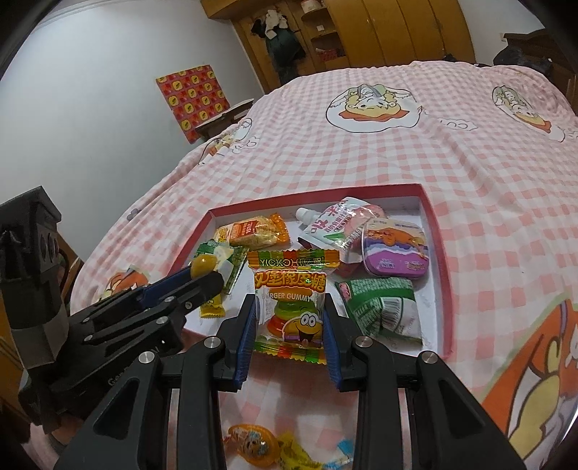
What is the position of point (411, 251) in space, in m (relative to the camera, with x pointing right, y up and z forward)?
(0.094, -0.007, 0.154)

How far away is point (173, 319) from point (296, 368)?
0.329 feet

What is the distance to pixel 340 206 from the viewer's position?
0.210 m

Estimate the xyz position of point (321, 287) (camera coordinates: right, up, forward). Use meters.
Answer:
(0.015, -0.021, 0.105)

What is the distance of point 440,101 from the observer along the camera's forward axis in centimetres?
40.6

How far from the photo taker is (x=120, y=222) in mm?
474

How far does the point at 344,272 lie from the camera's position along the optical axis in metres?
0.182

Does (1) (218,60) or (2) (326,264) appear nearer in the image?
(2) (326,264)

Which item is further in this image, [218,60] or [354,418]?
[218,60]

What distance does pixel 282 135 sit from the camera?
19.41 inches

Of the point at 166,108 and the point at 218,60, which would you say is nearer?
the point at 166,108

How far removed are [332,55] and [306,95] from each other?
7.801 feet

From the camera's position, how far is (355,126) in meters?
0.439

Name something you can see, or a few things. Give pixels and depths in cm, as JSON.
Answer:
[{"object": "burger gummy packet", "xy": [290, 303], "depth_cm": 10.6}]

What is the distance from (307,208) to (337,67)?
282.0 centimetres

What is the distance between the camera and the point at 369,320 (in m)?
0.128

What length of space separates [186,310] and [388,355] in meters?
0.111

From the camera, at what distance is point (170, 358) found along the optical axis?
2.63 inches
